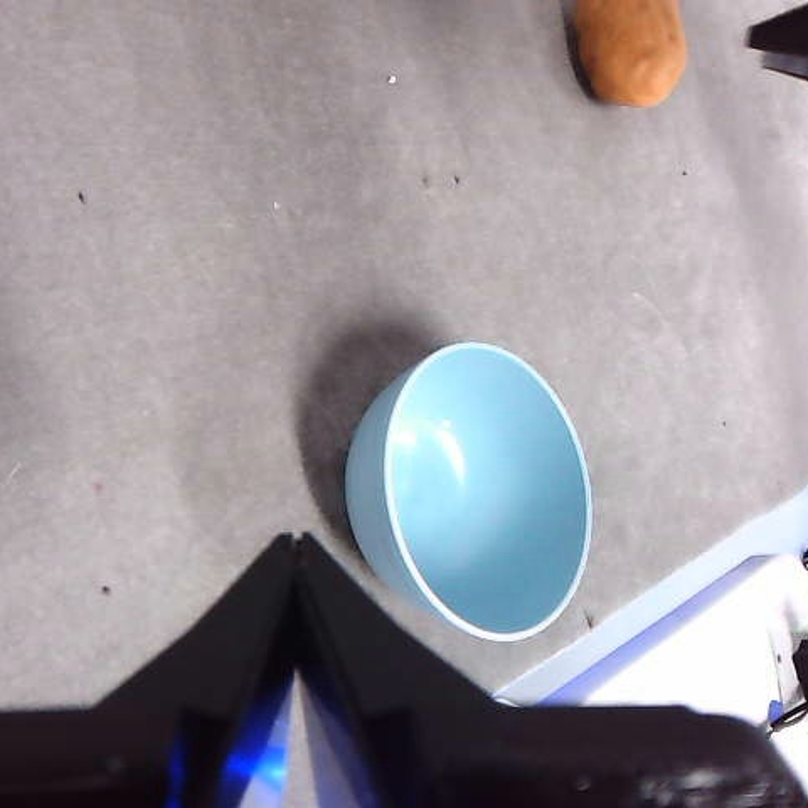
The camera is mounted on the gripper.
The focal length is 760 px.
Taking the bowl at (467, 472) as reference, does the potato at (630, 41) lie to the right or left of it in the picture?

Right.

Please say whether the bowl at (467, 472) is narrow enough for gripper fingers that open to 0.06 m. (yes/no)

No.

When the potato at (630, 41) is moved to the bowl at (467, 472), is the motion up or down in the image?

Down.

